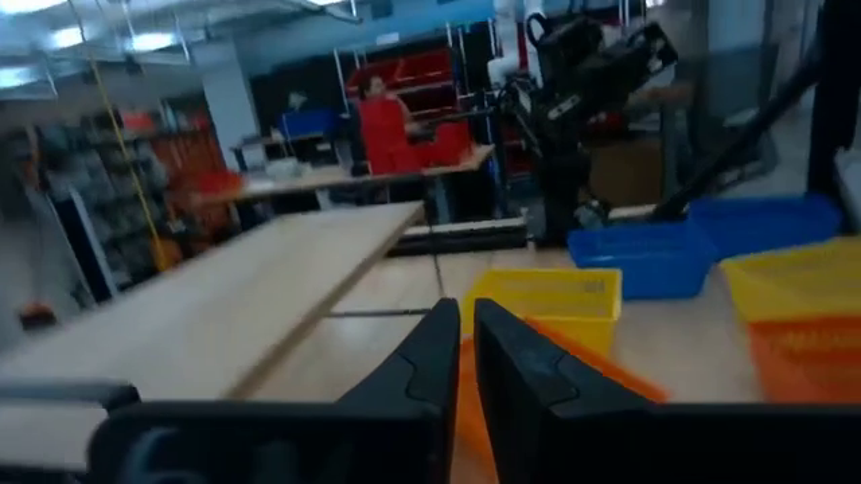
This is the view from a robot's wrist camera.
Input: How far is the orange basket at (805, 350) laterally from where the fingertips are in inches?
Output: 10.8 in to the right
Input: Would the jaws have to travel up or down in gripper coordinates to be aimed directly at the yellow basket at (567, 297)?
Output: down
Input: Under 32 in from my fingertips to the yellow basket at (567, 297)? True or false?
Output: true
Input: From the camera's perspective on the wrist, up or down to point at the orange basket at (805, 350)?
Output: down
